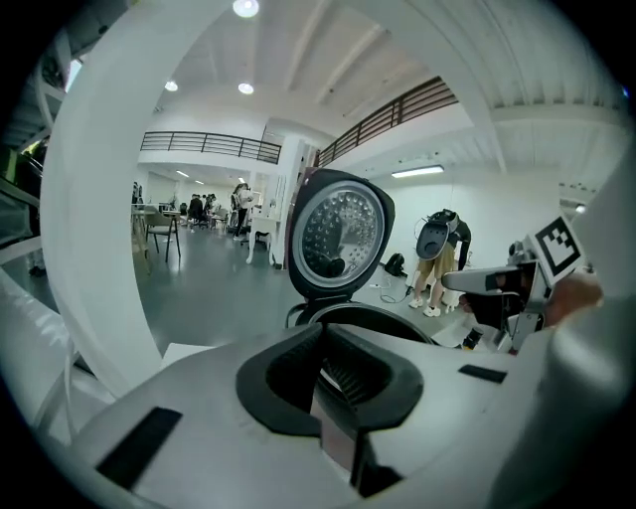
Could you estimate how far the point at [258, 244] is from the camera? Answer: About 3.50 m
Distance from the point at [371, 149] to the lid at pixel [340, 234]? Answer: About 3.38 m
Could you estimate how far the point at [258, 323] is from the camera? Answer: About 1.22 m
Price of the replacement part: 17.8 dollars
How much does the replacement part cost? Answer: The replacement part costs 17.8 dollars.
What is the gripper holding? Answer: The gripper doesn't appear to be holding anything clearly, though its jaws are in front of a round black appliance.
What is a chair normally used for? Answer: Sitting on.
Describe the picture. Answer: A fisheye view from a gripper shows a round black appliance with its lid open in a large white room with balconies, with people in the background.
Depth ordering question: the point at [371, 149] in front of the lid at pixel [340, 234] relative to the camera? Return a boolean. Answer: False
